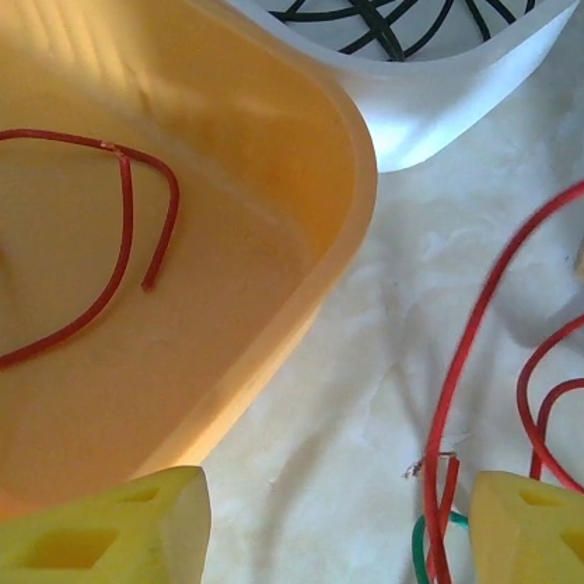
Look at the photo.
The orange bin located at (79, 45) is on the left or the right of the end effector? left
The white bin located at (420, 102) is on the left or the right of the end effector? right
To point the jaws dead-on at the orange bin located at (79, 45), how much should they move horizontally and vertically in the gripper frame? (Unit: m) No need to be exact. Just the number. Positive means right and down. [-0.10, -0.07]
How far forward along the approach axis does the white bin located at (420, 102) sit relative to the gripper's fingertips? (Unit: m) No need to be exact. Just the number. 0.11
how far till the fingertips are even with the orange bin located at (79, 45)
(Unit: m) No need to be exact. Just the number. 0.16
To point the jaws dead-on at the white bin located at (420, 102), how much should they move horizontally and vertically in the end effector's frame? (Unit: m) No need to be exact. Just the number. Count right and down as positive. [0.02, -0.05]
